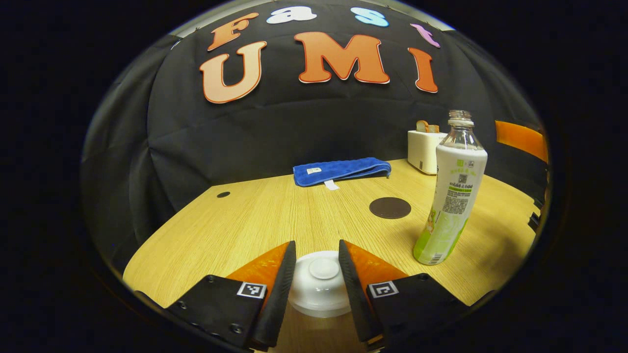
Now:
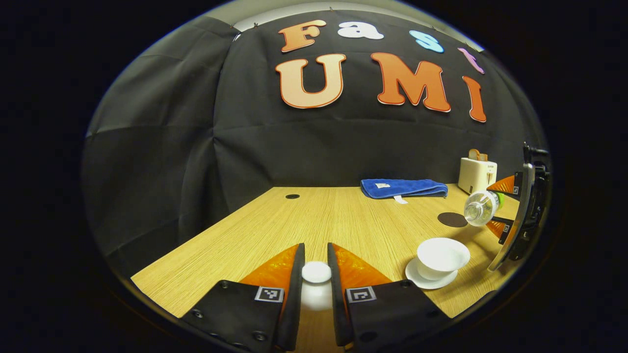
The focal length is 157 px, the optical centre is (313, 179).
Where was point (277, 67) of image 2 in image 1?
[201, 67]
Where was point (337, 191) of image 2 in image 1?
[268, 183]
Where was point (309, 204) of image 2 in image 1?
[235, 202]
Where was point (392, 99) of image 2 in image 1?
[315, 77]
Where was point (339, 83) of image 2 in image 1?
[258, 70]
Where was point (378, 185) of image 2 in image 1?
[308, 171]
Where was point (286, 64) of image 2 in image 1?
[209, 62]
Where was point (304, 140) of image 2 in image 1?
[228, 135]
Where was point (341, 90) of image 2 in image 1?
[259, 77]
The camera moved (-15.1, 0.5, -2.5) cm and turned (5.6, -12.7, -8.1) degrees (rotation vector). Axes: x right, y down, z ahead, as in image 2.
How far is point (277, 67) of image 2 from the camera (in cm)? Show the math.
Same point in image 1: (201, 67)
Lens distortion: too large to triangulate
Estimated depth ≈ 54.1 cm
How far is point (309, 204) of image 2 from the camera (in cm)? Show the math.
Same point in image 1: (235, 202)
Lens distortion: too large to triangulate
Estimated depth ≈ 52.4 cm
